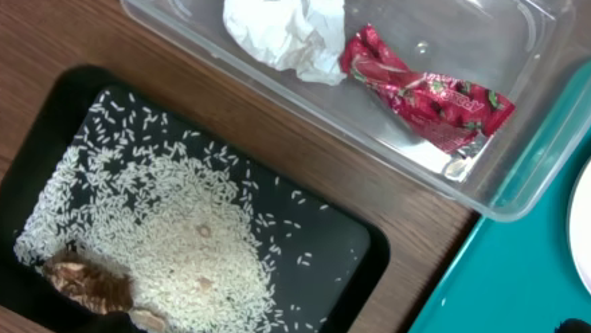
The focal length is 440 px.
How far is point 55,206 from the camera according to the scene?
36.8cm

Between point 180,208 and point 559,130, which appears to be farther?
point 180,208

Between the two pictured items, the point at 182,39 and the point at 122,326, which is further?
the point at 182,39

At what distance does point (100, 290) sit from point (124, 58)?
183mm

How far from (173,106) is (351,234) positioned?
175 millimetres

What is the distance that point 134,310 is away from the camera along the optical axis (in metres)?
0.37

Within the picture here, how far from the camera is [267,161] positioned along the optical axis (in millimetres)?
359

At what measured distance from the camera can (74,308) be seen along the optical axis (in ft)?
1.21

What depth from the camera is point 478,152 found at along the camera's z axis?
348 mm

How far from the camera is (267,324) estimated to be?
36.5 cm

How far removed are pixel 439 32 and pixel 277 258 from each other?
0.23 meters

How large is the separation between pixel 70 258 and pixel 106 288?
3.9 cm

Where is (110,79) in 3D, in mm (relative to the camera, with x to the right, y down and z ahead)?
(-141, -67, 359)

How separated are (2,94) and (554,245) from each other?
46.3cm

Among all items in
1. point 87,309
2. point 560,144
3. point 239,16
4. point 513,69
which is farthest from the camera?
point 87,309

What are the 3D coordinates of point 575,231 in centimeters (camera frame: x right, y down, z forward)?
(23.3, 5.4, 33.6)

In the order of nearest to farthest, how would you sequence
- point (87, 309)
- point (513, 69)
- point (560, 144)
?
point (560, 144), point (513, 69), point (87, 309)

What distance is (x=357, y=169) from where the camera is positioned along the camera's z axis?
0.36 meters

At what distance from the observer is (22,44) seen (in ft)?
1.19

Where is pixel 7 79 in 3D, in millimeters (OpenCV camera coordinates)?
(-221, -66, 366)

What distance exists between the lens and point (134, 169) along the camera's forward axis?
1.189ft

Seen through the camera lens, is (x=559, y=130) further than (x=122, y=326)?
Yes

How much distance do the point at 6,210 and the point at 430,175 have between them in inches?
13.18
